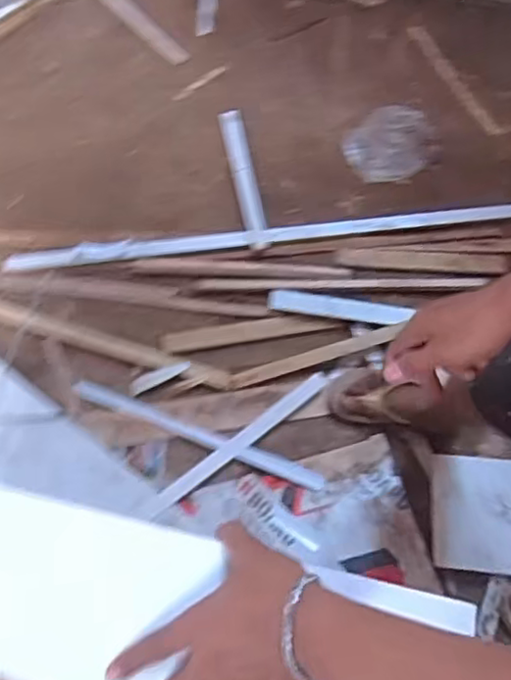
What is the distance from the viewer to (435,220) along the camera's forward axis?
57.71 inches

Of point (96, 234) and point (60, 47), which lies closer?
point (96, 234)

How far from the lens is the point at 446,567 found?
1.252m

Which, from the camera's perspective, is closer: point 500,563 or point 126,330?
point 500,563

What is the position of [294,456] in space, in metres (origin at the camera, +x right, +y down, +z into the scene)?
(0.081, 0.218, 1.335)

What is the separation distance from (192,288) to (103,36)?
88.2 centimetres

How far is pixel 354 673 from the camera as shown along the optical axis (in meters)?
0.415

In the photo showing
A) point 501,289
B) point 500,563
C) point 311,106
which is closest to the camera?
point 501,289

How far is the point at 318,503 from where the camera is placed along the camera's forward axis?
4.262ft

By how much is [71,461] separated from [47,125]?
0.909 m

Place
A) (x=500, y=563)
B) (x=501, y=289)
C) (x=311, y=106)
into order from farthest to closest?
(x=311, y=106), (x=500, y=563), (x=501, y=289)

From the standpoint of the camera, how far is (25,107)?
1677 mm

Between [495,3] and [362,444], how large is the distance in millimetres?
1277

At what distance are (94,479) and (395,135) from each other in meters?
1.072

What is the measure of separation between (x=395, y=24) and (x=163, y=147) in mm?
738

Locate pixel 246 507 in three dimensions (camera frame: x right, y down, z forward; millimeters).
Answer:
(-17, 307, 1297)

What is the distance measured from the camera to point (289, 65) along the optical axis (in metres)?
1.622

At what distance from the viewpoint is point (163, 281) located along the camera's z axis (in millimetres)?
1459

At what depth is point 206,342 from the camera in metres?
1.408

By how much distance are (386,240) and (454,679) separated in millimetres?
1177

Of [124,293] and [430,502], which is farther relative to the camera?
[124,293]

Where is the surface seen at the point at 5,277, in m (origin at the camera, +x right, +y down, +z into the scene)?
(-0.595, -0.165, 1.485)

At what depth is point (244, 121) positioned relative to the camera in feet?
5.265
